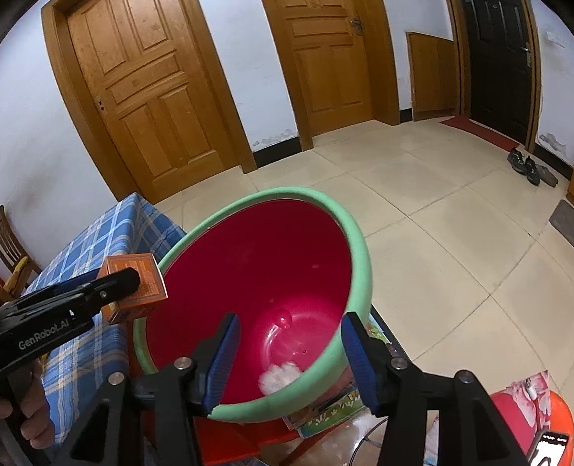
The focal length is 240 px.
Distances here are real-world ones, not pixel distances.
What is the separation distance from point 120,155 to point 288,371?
1776mm

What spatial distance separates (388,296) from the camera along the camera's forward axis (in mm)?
718

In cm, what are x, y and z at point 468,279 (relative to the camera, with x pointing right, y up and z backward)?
(64.8, -14.9, -66.3)

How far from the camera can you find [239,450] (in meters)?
0.19

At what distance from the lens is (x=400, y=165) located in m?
1.29

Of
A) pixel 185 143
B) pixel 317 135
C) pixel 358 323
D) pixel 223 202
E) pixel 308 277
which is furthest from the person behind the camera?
pixel 317 135

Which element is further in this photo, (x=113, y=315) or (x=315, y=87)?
(x=315, y=87)

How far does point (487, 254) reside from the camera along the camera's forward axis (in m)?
0.71

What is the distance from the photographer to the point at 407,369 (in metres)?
0.07

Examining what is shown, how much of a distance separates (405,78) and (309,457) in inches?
96.19

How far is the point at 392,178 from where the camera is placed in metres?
1.21

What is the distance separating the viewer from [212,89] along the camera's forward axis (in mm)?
1375

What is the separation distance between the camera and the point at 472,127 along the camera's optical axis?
162.2 cm

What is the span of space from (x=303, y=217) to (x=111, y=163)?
5.265 ft

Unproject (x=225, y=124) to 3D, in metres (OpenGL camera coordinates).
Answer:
(-0.419, 0.752, -1.491)

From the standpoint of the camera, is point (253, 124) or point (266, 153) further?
point (266, 153)

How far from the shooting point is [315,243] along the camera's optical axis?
28.9 centimetres

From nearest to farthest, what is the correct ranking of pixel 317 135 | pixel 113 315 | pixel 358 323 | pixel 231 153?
pixel 358 323
pixel 113 315
pixel 231 153
pixel 317 135

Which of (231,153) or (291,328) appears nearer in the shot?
(291,328)

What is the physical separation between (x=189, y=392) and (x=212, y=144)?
5.850ft

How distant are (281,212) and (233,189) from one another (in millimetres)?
1289

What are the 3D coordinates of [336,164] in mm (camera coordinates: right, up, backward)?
(303, 429, -1433)

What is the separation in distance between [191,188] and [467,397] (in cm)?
186.3
